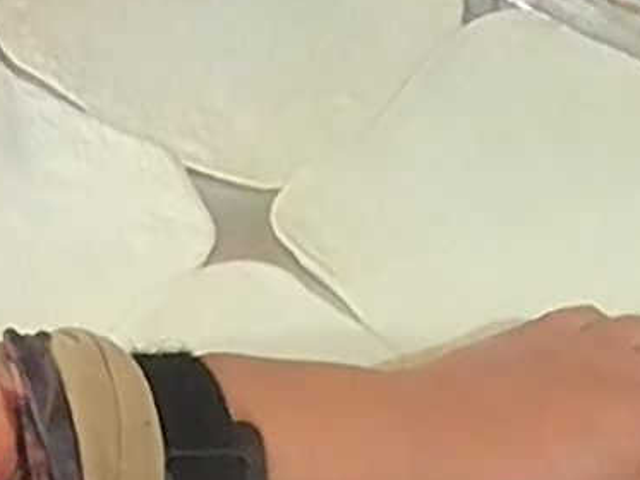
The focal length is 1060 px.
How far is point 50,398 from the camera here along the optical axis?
27.5 cm

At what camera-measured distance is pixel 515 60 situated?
0.510 meters

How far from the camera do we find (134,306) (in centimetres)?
43.1

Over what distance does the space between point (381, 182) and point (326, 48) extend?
0.084m

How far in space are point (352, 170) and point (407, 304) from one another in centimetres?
7.3

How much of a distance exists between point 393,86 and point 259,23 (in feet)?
0.243

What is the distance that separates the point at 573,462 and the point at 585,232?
14.5 centimetres

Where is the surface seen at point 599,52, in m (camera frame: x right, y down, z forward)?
(0.129, -0.087, 0.514)

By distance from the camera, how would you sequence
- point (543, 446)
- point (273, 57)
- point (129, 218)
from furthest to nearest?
1. point (273, 57)
2. point (129, 218)
3. point (543, 446)

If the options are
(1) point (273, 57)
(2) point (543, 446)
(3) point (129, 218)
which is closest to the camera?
(2) point (543, 446)

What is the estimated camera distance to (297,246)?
447mm

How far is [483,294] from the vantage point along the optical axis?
432mm

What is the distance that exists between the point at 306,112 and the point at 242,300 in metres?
0.106

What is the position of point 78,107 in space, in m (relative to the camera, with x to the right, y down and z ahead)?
(-0.111, -0.061, 0.481)

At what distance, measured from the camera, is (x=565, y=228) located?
451mm

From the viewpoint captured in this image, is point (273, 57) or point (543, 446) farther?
point (273, 57)

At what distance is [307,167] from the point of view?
1.542ft

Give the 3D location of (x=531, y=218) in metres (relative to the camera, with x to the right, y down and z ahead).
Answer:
(0.087, -0.009, 0.455)

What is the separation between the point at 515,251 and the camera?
1.464 feet

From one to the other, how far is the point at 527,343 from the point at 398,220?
4.27 inches

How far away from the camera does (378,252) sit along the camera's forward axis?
446 mm
